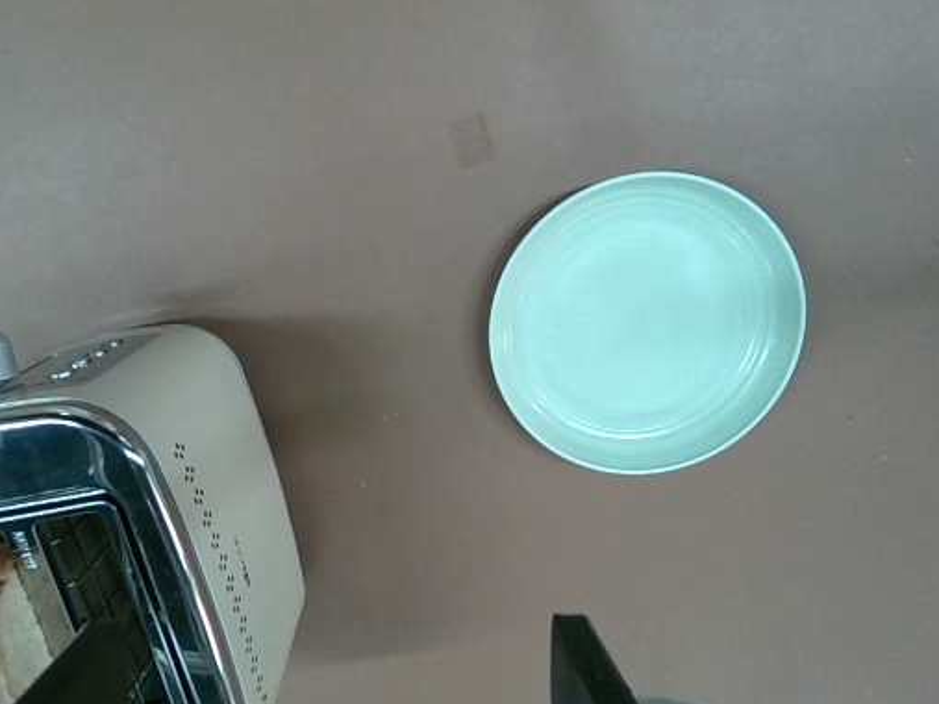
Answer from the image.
- Which side should I shove the toaster from, left or right, so it slides out of the frame across the more distant side edge?
= left
- If a crop mistakenly cut the toaster out of the photo, which half was kept, left or right?
= right
- Pushed sideways the short way to the frame's border, which border does the mint-green plate at x=649, y=315 hit, right or left?
= right
